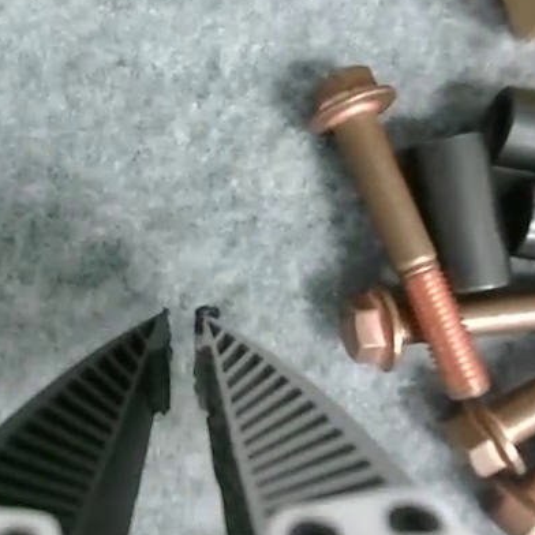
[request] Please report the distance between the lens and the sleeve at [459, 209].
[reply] 0.135 m
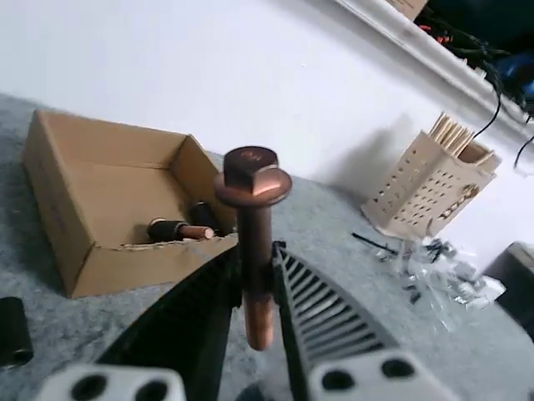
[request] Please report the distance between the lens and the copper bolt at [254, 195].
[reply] 0.108 m
